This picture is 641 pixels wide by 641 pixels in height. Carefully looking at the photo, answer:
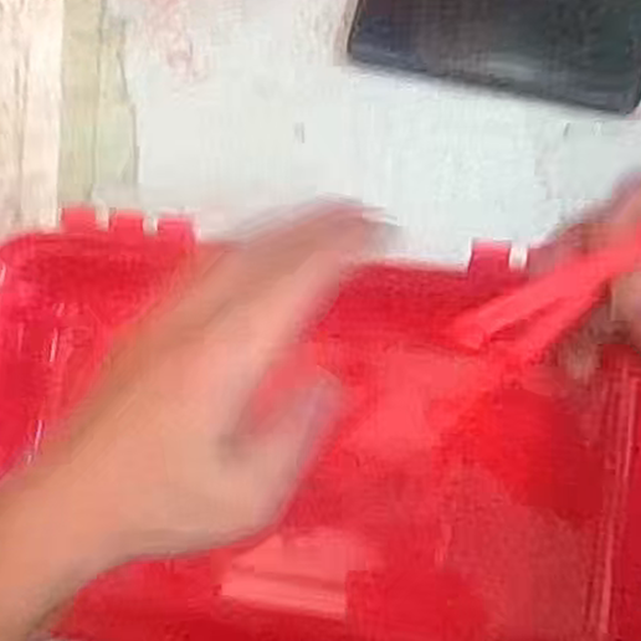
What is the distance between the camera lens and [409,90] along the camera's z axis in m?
0.528

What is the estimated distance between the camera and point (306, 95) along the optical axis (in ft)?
1.741

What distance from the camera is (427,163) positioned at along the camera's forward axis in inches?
20.35

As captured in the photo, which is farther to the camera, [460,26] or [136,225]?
[460,26]

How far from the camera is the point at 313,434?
29.7 cm

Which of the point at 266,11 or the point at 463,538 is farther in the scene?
the point at 266,11

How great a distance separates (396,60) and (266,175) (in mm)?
101

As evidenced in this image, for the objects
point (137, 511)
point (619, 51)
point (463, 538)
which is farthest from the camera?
point (619, 51)

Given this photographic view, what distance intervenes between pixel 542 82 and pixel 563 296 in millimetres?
285

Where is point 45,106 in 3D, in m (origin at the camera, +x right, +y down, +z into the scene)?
(-0.172, -0.131, 0.543)

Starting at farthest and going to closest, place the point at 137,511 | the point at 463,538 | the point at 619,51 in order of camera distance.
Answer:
the point at 619,51 > the point at 463,538 > the point at 137,511

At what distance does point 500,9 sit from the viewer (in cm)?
53.7

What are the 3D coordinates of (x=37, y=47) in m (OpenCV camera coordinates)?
(-0.178, -0.168, 0.553)

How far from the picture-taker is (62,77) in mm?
546

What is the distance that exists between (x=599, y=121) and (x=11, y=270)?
332 millimetres

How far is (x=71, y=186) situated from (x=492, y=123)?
0.251 meters

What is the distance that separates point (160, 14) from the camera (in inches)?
21.61

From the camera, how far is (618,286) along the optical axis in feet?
0.873

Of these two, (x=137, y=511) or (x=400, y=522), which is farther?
(x=400, y=522)

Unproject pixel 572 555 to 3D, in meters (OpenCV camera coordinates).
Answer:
(0.119, 0.113, 0.410)

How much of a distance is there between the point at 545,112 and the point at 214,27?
0.203m

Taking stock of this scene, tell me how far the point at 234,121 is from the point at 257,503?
313mm

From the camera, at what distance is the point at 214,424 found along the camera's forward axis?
27.2 cm
